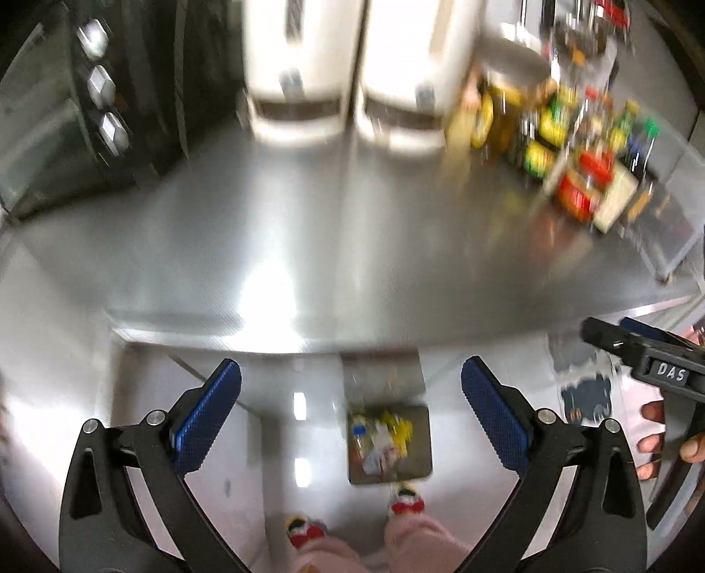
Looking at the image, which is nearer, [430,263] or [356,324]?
[356,324]

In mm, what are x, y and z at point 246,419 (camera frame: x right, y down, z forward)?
(-280, 360, 618)

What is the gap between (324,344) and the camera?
185 mm

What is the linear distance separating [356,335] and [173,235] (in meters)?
0.20

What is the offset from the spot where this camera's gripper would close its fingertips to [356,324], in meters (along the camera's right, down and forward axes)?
(0.004, -0.005, 0.065)

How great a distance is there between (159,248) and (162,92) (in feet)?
0.66

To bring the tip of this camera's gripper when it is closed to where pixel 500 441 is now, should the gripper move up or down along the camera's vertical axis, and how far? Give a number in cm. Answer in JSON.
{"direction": "down", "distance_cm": 1.9}

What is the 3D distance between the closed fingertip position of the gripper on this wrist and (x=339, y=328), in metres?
0.06

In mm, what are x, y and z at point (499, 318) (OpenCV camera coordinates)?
(129, 30, 212)

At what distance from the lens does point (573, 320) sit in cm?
22.1

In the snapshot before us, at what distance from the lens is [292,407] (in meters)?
0.60

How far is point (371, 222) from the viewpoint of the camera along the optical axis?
0.851 ft

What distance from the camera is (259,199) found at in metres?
0.26

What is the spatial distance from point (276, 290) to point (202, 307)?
6.1 centimetres

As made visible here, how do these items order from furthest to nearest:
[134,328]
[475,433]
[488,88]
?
[475,433]
[488,88]
[134,328]

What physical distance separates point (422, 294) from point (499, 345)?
8.2 cm

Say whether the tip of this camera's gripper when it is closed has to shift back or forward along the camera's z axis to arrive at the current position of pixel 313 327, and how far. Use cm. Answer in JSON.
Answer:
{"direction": "forward", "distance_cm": 6.1}

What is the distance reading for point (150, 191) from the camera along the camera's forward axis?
263 mm

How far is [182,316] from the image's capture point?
181 mm

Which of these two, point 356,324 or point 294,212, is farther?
point 294,212

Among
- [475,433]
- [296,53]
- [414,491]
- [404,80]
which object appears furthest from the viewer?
[475,433]

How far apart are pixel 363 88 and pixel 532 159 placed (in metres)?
0.29

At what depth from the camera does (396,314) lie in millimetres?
204

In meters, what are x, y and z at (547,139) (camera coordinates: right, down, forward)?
(0.305, -0.224, 0.296)

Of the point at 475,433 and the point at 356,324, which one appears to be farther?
the point at 475,433

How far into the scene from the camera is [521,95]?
0.935 ft

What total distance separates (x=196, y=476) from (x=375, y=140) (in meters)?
0.59
